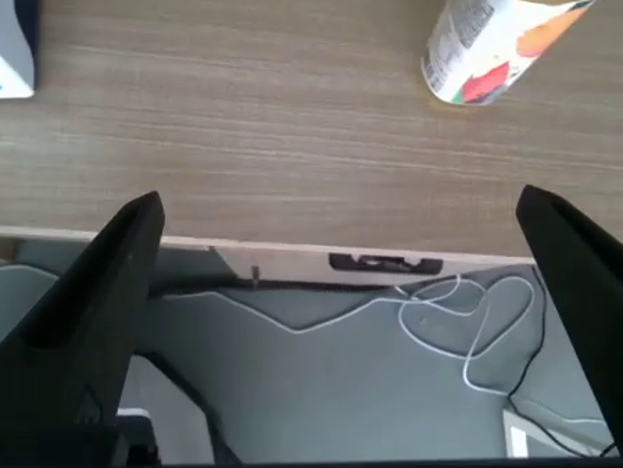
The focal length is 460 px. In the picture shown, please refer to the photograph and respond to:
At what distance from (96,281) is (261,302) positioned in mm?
957

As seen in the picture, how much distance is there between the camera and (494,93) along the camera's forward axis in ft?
1.05

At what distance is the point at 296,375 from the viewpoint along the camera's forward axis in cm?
101.3

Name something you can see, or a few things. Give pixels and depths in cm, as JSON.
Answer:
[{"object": "drink bottle", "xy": [504, 35], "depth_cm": 25.2}]

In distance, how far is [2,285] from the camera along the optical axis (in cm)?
94.3

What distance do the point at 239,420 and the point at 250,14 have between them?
34.01 inches

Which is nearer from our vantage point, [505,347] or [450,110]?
[450,110]

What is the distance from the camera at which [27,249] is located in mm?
974

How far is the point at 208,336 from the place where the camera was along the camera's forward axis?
1000 millimetres

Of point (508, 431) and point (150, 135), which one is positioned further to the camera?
point (508, 431)

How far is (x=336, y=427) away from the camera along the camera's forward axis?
39.62 inches

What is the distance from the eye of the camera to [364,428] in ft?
3.33

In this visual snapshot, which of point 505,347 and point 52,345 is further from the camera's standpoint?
point 505,347

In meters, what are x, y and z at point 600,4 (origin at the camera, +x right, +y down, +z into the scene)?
(0.250, -0.199, 0.391)

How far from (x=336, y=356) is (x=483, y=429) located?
38.0cm

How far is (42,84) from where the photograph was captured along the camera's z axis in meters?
0.31

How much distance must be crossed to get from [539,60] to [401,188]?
0.551 feet

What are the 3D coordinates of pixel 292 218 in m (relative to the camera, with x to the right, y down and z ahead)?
(-0.014, -0.011, 0.316)
